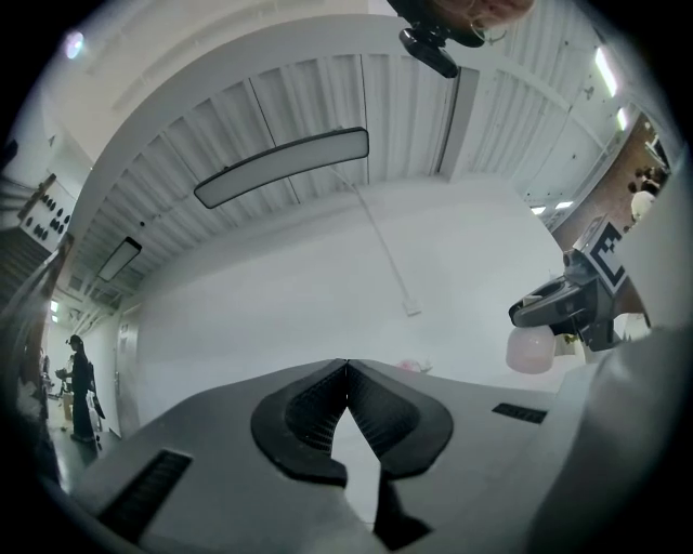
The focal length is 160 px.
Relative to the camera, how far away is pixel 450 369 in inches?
30.48

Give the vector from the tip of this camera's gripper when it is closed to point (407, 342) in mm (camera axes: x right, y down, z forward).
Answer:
(346, 324, 769)

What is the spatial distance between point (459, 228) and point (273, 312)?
1.577 meters

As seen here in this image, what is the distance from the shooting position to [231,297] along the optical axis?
1.161 m

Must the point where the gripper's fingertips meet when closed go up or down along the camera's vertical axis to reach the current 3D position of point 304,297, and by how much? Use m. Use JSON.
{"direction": "down", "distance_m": 0.080}

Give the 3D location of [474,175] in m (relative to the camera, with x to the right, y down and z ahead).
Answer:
(1.529, -1.215, 1.468)

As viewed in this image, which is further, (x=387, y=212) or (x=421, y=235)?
(x=387, y=212)

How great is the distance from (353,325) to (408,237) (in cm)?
76.3

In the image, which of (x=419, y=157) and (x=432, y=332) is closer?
(x=432, y=332)

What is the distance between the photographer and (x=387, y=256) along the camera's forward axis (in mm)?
1132

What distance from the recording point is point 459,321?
88.0 centimetres

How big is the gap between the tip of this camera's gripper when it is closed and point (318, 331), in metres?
0.924

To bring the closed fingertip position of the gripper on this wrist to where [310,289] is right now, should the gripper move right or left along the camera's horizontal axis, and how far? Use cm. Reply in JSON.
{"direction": "left", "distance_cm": 25.6}

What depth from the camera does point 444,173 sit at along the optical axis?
1427 mm

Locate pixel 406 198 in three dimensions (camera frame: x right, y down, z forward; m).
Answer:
(0.549, -0.723, 1.363)

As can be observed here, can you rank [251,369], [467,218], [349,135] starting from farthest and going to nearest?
[467,218] → [251,369] → [349,135]

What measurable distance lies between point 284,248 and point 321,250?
0.325 meters

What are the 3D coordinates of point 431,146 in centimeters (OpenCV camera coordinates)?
(81.7, -126.3, 122.1)

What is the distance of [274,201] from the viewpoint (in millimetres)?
1430

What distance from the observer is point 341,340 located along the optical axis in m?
0.934

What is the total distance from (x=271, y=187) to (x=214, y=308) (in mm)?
1162

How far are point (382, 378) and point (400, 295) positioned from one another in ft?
3.216

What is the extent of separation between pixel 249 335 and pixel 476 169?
2.932 m

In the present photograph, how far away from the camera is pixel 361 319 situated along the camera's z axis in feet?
3.186

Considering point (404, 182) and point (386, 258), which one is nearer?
point (386, 258)

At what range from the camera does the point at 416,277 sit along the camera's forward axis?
1038mm

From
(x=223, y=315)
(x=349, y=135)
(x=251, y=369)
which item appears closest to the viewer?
(x=349, y=135)
